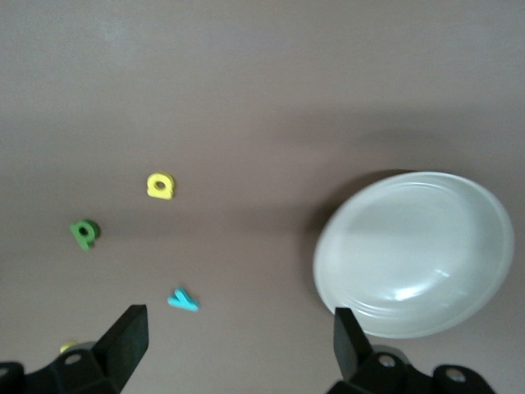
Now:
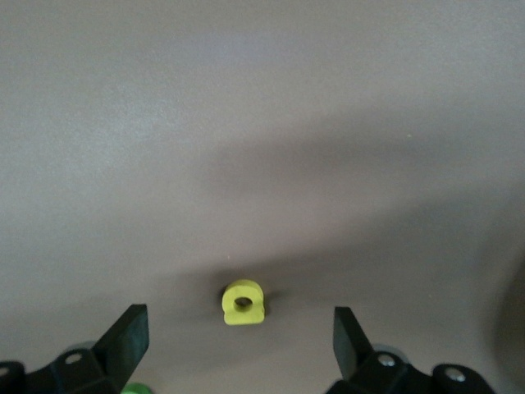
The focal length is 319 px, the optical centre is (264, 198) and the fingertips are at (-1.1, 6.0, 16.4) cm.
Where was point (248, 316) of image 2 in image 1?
[162, 193]
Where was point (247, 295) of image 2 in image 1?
[163, 181]
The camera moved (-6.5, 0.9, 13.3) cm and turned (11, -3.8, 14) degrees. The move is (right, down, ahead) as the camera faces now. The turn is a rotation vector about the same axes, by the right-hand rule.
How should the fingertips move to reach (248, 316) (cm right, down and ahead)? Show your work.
In image 1: (162, 193)
Lens distortion: small
With the camera's turn undone = (162, 193) rotated by (-11, 3.8, -14) degrees = (192, 276)
Disparity in x = 192 - 248 = -56 px
Pixels from centre = 192 - 264 = -72 px
Depth = (focal length * move right - pixels from centre * move ahead) / disparity = (319 * (-6.5) - (-72) * 13.3) / (-56) = (-2073.5 - (-957.6)) / (-56) = -1115.9 / (-56) = 19.9 cm
Right of the camera = (x - centre x) * depth / focal length = (248 - 264) * 19.9 / 319 = -1.0 cm
Down from the camera = (y - centre y) * depth / focal length = (316 - 198) * 19.9 / 319 = 7.4 cm
From the fingertips = (right, down, depth) - fingertips = (-1.0, 7.4, 19.9) - (-1.1, 6.0, 16.4) = (0.1, 1.4, 3.5) cm
Would closing now pinch that exact spot? no
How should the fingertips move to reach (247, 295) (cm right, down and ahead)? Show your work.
In image 1: (163, 181)
Lens distortion: small
With the camera's turn undone = (163, 181) rotated by (-11, 3.8, -14) degrees = (191, 264)
Disparity in x = 191 - 247 = -56 px
Pixels from centre = 191 - 264 = -73 px
Depth = (focal length * move right - pixels from centre * move ahead) / disparity = (319 * (-6.5) - (-73) * 13.3) / (-56) = (-2073.5 - (-970.9)) / (-56) = -1102.6 / (-56) = 19.7 cm
Right of the camera = (x - centre x) * depth / focal length = (247 - 264) * 19.7 / 319 = -1.0 cm
Down from the camera = (y - centre y) * depth / focal length = (295 - 198) * 19.7 / 319 = 6.0 cm
From the fingertips = (right, down, depth) - fingertips = (-1.0, 6.0, 19.7) - (-1.1, 6.0, 16.4) = (0.1, 0.0, 3.3) cm
Would closing now pinch that exact spot? no
